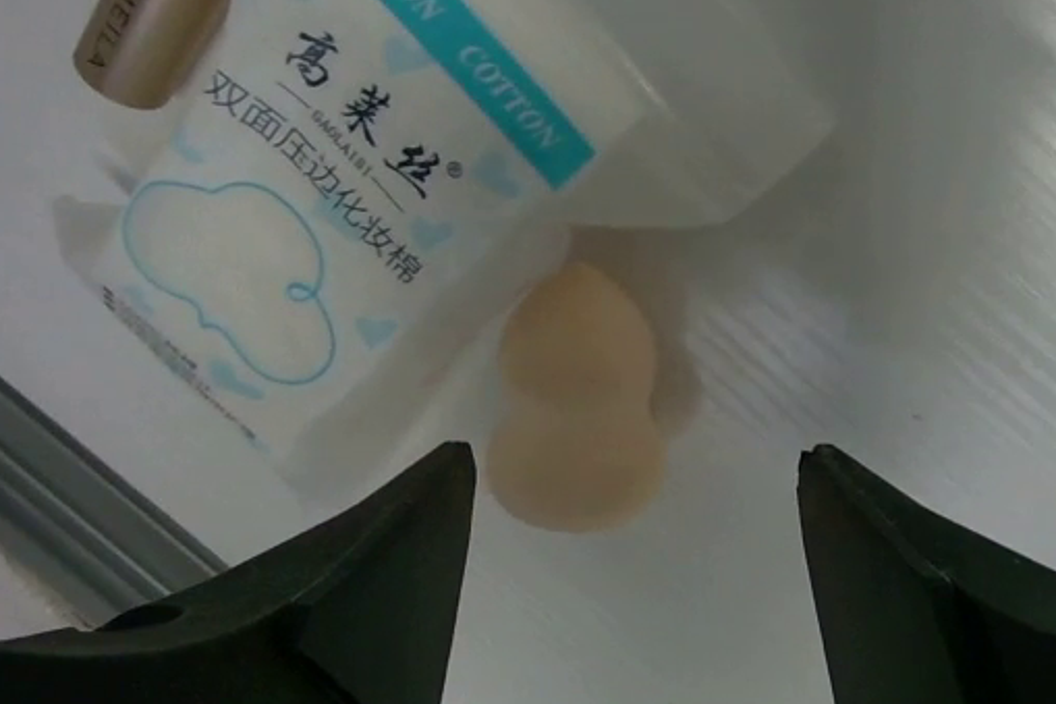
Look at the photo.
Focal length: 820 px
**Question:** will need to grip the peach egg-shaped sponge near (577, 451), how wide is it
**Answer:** Roughly 3.0 cm.

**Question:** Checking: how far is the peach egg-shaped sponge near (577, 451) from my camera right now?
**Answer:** It's about 16.9 cm away.

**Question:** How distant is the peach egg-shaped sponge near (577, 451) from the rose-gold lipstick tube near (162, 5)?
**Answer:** approx 12.9 cm

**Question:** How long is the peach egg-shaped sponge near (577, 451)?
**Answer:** Estimated 5.7 cm.

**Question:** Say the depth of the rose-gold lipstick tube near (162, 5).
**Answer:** Maybe 17.1 cm.

